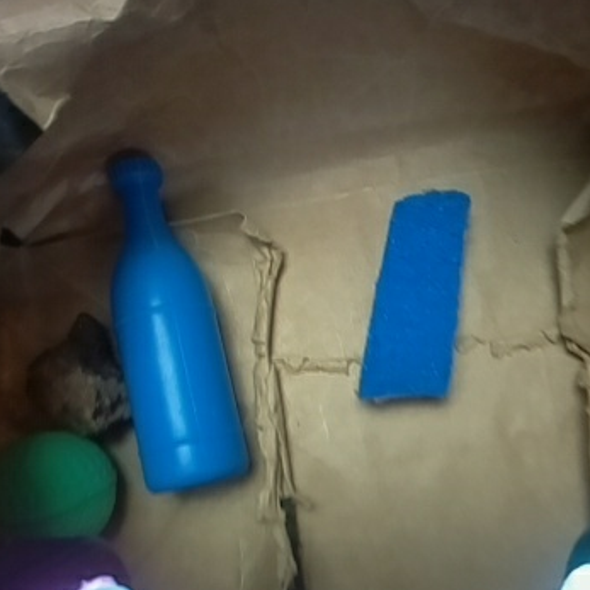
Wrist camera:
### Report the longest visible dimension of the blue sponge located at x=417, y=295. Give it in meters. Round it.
0.07 m

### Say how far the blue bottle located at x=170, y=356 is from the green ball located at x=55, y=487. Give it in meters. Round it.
0.05 m

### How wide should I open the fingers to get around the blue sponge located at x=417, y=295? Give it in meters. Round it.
0.03 m

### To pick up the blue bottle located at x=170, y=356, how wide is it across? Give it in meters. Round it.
0.03 m

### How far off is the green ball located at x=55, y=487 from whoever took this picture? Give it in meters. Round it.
0.17 m

